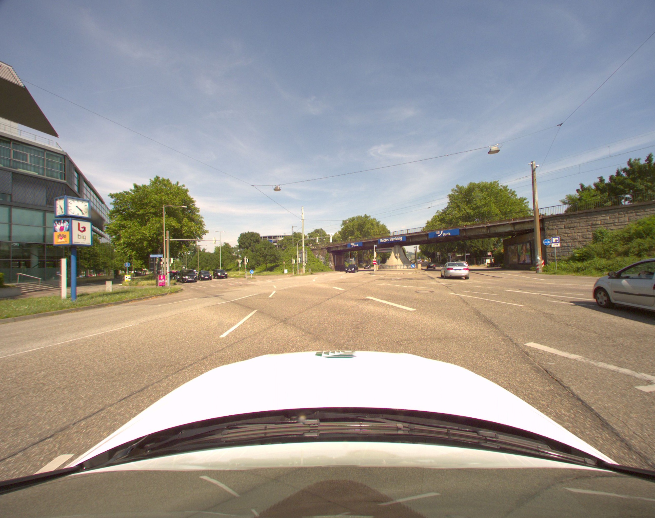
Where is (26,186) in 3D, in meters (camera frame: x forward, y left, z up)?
(28.57, 34.19, 8.16)

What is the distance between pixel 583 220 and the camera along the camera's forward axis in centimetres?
2532

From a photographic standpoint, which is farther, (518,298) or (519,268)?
(519,268)

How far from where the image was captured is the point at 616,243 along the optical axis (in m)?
20.9

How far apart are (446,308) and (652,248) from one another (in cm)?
2414

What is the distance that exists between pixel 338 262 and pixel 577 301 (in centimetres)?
5862

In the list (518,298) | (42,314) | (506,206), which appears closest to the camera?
(518,298)

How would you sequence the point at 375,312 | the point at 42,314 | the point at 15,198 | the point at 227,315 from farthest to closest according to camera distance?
1. the point at 15,198
2. the point at 42,314
3. the point at 227,315
4. the point at 375,312

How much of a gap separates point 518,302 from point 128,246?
43.9 m

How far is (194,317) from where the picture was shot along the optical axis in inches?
285

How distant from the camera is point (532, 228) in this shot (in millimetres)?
29828

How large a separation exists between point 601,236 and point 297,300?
2970 centimetres

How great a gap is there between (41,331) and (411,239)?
4403 cm

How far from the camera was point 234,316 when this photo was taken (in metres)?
6.97

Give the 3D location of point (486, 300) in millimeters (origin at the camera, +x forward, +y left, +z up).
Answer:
(8039, -5278, -1342)

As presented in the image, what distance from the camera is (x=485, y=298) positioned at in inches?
328

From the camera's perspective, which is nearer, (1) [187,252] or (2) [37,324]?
(2) [37,324]

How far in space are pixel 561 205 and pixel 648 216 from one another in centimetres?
674

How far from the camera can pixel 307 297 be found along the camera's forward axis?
32.2 ft

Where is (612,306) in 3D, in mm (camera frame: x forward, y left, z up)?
(6602, -7847, -1289)

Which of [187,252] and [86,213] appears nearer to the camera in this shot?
[86,213]

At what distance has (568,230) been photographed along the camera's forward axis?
26.3 meters

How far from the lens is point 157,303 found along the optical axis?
11.4 meters
